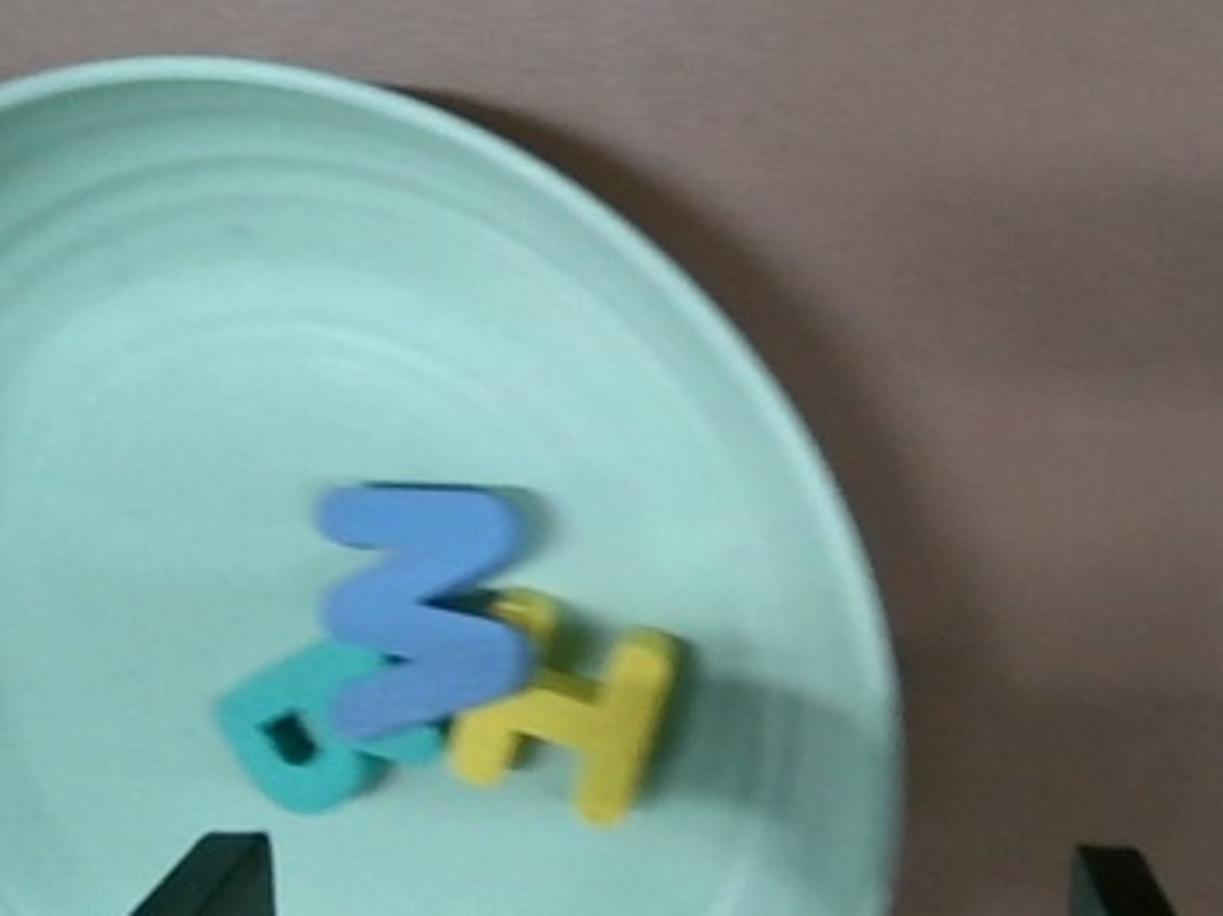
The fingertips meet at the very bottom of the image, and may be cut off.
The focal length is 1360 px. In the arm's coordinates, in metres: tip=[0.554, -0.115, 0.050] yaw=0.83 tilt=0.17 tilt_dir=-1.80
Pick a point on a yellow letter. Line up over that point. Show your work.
Yellow letter: pixel (573, 719)
Where the gripper would land: (740, 744)
Offset right in the image: about -0.026 m
Offset up in the image: about 0.006 m
Image right, in the arm's axes = (cos(yaw), sin(yaw)) = (cos(0.83), sin(0.83)) = (0.675, 0.738)
Image up, in the arm's axes = (-sin(yaw), cos(yaw)) = (-0.738, 0.675)
Move = offset right * image right + offset up * image up = -0.026 * (0.675, 0.738) + 0.006 * (-0.738, 0.675) = (-0.022, -0.015) m
New position = tip + move = (0.554, -0.115) + (-0.022, -0.015) = (0.532, -0.130) m
Length of the move = sqrt((-0.022)^2 + (-0.015)^2) = 0.027 m
Lined up already (within 0.02 m)? 0.027 >= 0.02, so no
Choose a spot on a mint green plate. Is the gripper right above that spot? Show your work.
Mint green plate: pixel (54, 388)
Where the gripper would land: (740, 744)
Offset right in the image: about -0.114 m
Offset up in the image: about 0.056 m
Image right, in the arm's axes = (cos(yaw), sin(yaw)) = (cos(0.83), sin(0.83)) = (0.675, 0.738)
Image up, in the arm's axes = (-sin(yaw), cos(yaw)) = (-0.738, 0.675)
Move = offset right * image right + offset up * image up = -0.114 * (0.675, 0.738) + 0.056 * (-0.738, 0.675) = (-0.118, -0.046) m
New position = tip + move = (0.554, -0.115) + (-0.118, -0.046) = (0.436, -0.161) m
Length of the move = sqrt((-0.118)^2 + (-0.046)^2) = 0.127 m
Lined up (within 0.02 m)? 0.127 >= 0.02, so no
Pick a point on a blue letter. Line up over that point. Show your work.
Blue letter: pixel (419, 579)
Where the gripper would land: (740, 744)
Offset right in the image: about -0.048 m
Offset up in the image: about 0.028 m
Image right, in the arm's axes = (cos(yaw), sin(yaw)) = (cos(0.83), sin(0.83)) = (0.675, 0.738)
Image up, in the arm's axes = (-sin(yaw), cos(yaw)) = (-0.738, 0.675)
Move = offset right * image right + offset up * image up = -0.048 * (0.675, 0.738) + 0.028 * (-0.738, 0.675) = (-0.053, -0.017) m
New position = tip + move = (0.554, -0.115) + (-0.053, -0.017) = (0.501, -0.132) m
Length of the move = sqrt((-0.053)^2 + (-0.017)^2) = 0.056 m
Lined up already (within 0.02 m)? 0.056 >= 0.02, so no
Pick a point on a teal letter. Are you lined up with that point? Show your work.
Teal letter: pixel (297, 733)
Where the gripper would land: (740, 744)
Offset right in the image: about -0.074 m
Offset up in the image: about 0.000 m
Image right, in the arm's axes = (cos(yaw), sin(yaw)) = (cos(0.83), sin(0.83)) = (0.675, 0.738)
Image up, in the arm's axes = (-sin(yaw), cos(yaw)) = (-0.738, 0.675)
Move = offset right * image right + offset up * image up = -0.074 * (0.675, 0.738) + 0.000 * (-0.738, 0.675) = (-0.050, -0.055) m
New position = tip + move = (0.554, -0.115) + (-0.050, -0.055) = (0.504, -0.170) m
Length of the move = sqrt((-0.050)^2 + (-0.055)^2) = 0.074 m
Lined up (within 0.02 m)? 0.074 >= 0.02, so no
